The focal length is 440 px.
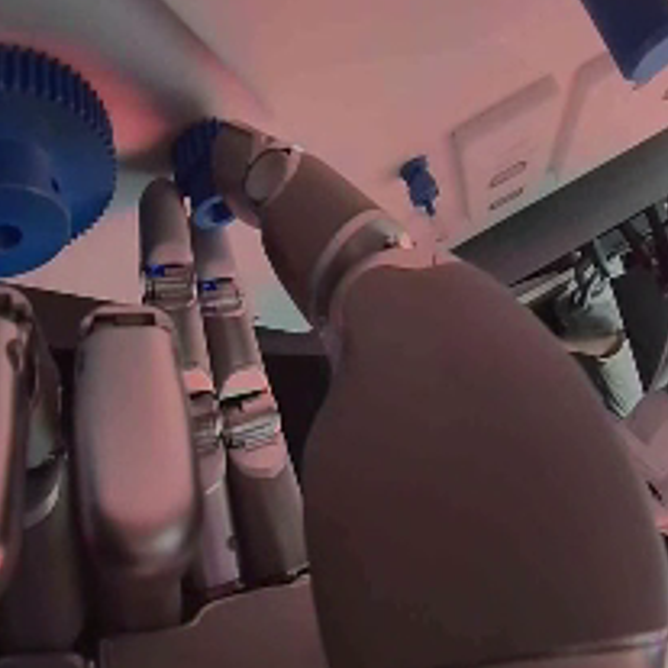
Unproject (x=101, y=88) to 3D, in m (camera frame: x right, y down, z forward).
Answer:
(-0.057, -0.049, 0.091)

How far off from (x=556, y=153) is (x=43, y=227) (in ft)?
0.85

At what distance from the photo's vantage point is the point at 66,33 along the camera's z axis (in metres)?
0.07

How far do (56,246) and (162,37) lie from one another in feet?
0.17

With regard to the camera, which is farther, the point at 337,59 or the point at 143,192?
the point at 143,192

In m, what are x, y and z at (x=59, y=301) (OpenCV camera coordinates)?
(-0.122, -0.011, 0.170)

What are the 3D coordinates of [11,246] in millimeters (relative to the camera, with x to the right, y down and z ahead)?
(-82, -18, 91)

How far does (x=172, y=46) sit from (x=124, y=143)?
31 millimetres

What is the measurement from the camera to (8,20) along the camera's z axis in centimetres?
6.4

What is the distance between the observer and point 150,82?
97 millimetres

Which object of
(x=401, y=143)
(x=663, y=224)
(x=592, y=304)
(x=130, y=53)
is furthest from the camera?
(x=592, y=304)

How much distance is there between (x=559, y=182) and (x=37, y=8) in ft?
1.05

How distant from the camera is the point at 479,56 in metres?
0.14

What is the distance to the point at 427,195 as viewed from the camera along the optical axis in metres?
0.19

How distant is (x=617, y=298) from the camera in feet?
4.03

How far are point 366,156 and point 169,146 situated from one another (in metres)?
0.08

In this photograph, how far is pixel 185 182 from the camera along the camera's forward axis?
0.397ft

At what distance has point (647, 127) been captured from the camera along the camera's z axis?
248 mm

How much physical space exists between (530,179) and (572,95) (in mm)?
70

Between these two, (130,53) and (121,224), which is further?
(121,224)

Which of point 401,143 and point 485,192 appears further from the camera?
point 485,192

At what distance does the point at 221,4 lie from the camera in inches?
2.88

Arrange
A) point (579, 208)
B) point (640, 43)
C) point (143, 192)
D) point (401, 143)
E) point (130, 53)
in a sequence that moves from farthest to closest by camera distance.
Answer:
point (579, 208), point (401, 143), point (143, 192), point (130, 53), point (640, 43)
